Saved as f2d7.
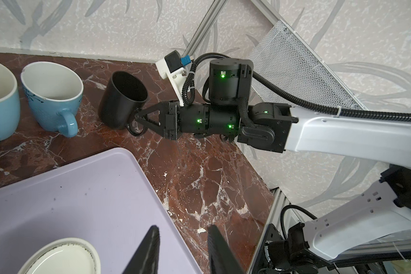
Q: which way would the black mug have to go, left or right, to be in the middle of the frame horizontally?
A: right
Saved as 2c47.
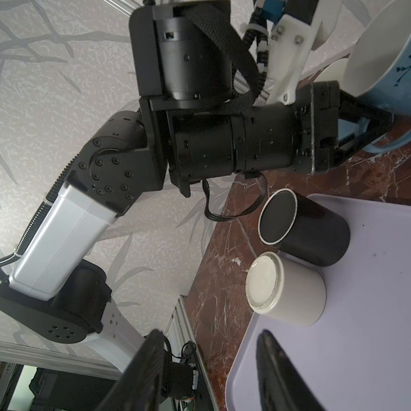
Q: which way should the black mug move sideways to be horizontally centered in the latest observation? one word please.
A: left
